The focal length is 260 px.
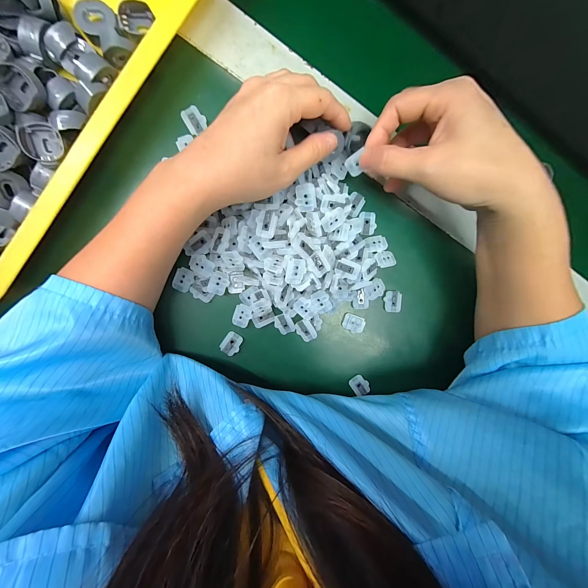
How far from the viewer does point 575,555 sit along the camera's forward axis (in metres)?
0.136

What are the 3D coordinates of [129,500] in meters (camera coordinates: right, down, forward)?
(-0.088, 0.110, 0.138)

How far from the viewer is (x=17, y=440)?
5.41 inches

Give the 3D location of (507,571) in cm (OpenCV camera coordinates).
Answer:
(8.5, 11.0, 10.2)

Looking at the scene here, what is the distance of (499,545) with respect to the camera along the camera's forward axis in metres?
0.107

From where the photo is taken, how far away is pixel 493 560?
0.105 m

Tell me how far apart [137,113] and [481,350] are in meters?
0.362

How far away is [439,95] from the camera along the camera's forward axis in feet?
0.550

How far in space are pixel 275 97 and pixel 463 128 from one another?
120mm

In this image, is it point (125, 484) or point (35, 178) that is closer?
point (125, 484)

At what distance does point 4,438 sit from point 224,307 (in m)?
0.154

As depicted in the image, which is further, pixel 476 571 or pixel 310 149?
pixel 310 149

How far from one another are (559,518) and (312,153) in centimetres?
27.7

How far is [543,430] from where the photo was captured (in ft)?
0.579

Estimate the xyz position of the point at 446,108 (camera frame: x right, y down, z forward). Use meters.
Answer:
(0.099, -0.120, 0.167)

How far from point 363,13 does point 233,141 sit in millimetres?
240

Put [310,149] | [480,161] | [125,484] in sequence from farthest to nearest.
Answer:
1. [310,149]
2. [480,161]
3. [125,484]

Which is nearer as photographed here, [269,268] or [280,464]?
[280,464]

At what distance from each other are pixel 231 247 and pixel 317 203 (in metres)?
0.082

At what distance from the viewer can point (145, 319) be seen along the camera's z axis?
0.203 meters

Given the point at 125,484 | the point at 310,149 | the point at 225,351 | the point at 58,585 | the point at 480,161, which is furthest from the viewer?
the point at 225,351

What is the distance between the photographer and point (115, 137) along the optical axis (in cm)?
21.7

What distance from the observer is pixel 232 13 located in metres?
0.224
